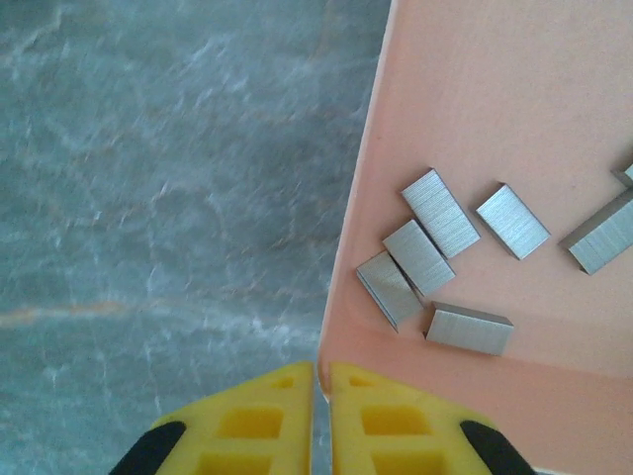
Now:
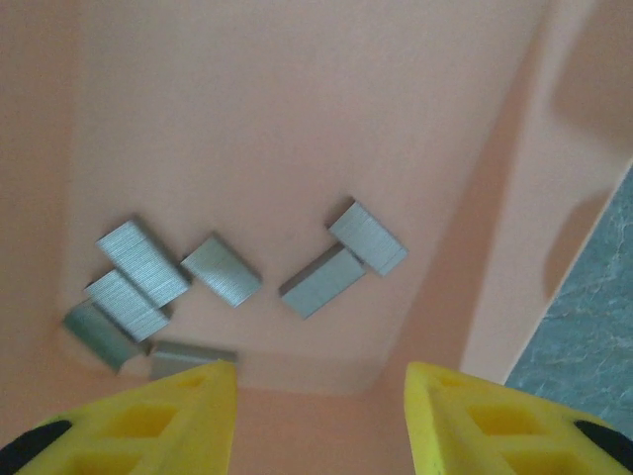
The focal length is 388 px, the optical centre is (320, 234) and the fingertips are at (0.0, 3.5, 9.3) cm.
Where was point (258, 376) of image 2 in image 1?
[530, 345]
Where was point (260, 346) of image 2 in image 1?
[536, 308]
